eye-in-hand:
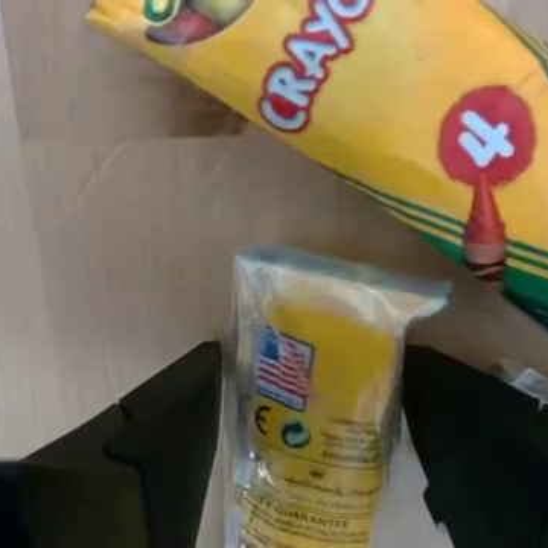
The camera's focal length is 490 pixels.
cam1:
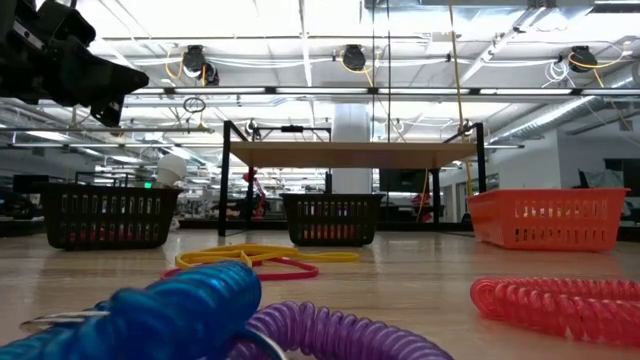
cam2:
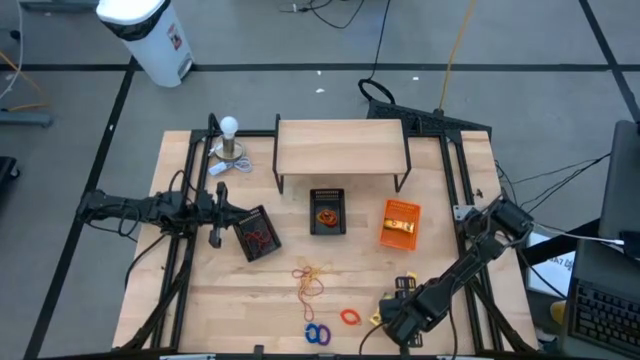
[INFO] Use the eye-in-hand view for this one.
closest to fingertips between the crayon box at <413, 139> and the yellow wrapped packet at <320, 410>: the yellow wrapped packet
